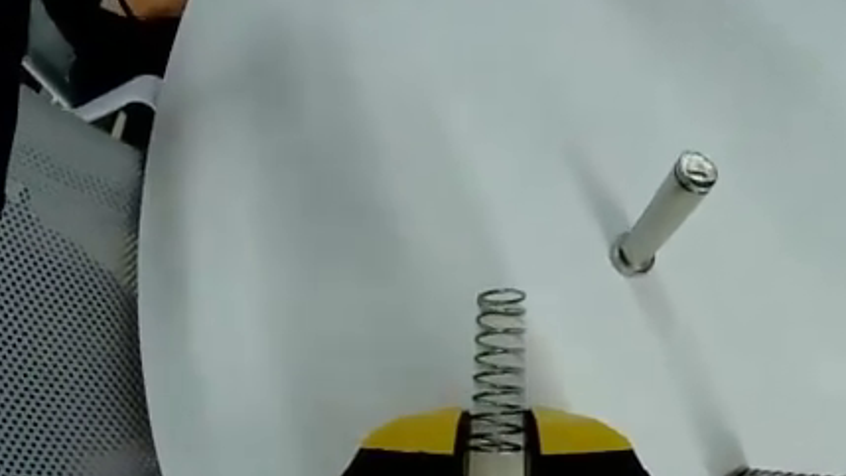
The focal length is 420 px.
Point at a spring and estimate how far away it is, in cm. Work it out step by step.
Position in the image: (497, 340)
Edges: (475, 369), (524, 373)
Span in the image = √((524 - 475)² + (373 - 369)²) = 49 px
Actual span ≈ 1.6 cm
Depth = focal length × actual span / span in the image = 420 × 1.6 / 49 = 13.7 cm
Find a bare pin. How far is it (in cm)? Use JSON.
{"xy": [663, 214], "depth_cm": 10.9}
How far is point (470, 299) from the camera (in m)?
0.139
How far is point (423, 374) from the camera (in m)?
0.128
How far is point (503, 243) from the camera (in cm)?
14.9
